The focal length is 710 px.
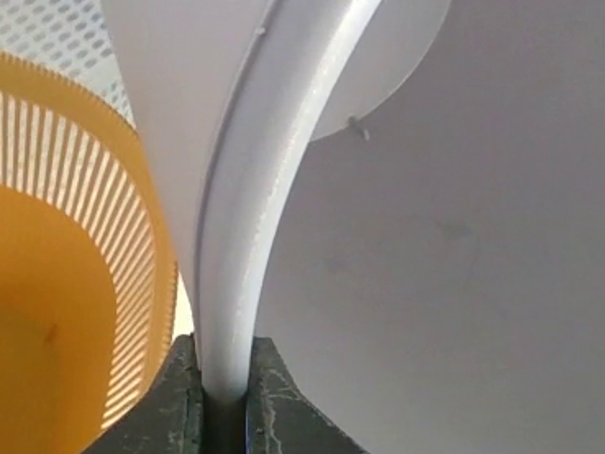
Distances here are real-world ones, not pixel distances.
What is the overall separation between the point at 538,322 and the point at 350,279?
0.231ft

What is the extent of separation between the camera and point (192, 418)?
9.8 cm

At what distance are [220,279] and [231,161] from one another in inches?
0.76

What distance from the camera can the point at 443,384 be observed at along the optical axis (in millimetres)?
233

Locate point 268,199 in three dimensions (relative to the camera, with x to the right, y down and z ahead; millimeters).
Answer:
(-5, -4, 106)

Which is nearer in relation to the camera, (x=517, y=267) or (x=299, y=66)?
(x=299, y=66)

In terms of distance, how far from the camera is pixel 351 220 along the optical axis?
242mm

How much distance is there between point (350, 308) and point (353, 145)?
0.191ft

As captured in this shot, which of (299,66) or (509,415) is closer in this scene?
(299,66)

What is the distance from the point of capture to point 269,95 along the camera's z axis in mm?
99

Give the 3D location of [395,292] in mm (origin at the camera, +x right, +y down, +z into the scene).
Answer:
(31, 22, 241)

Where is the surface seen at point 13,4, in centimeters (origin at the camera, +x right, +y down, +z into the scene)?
(-21.3, -16.4, 51.1)

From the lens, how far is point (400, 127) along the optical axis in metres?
0.252

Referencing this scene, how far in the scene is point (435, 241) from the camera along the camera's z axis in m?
0.251

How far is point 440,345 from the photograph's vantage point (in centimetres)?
24.0

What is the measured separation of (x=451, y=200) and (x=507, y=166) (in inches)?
0.88

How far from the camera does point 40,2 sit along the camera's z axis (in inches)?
20.45

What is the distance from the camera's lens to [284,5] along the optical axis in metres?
0.093

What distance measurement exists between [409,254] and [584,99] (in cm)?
7.8

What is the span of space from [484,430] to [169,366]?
0.144 m

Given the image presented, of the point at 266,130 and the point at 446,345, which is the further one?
the point at 446,345
